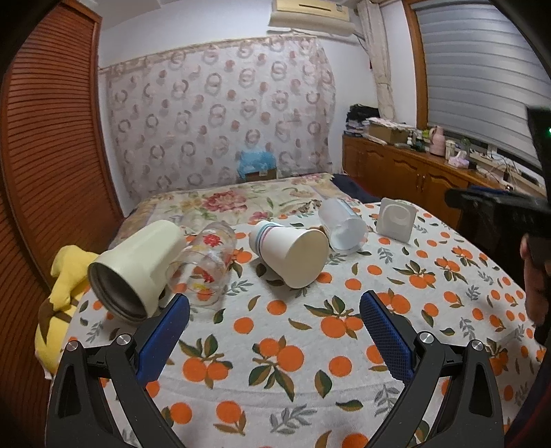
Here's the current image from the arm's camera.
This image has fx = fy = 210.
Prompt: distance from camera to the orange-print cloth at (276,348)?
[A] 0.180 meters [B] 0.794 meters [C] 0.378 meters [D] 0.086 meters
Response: A

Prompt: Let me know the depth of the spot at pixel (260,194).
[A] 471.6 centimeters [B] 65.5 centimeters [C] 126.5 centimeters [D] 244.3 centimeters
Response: C

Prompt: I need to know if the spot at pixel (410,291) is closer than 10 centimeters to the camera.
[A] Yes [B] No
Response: B

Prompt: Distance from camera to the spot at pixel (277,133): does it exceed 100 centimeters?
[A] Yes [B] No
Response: A

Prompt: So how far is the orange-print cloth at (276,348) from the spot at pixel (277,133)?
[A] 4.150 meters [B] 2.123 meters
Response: B

